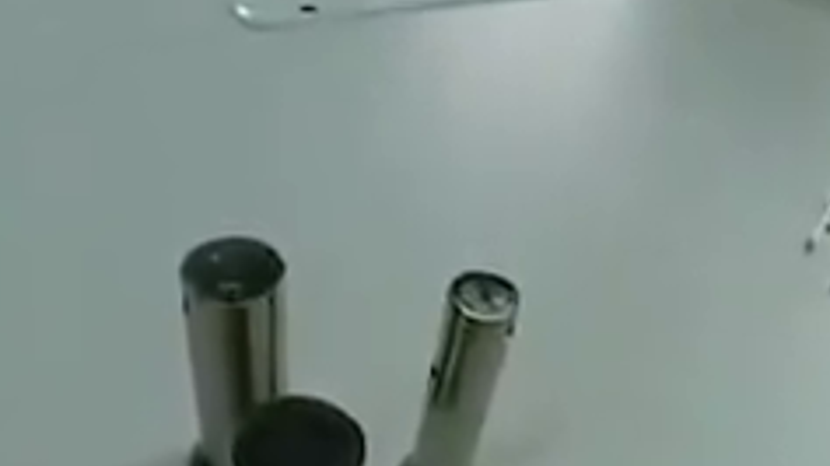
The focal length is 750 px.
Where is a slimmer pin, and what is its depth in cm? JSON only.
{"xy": [460, 387], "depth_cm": 13.9}
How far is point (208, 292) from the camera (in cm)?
13.0
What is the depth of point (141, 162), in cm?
28.2
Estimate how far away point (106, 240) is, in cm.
24.2
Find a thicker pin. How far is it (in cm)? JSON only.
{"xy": [232, 359], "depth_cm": 13.8}
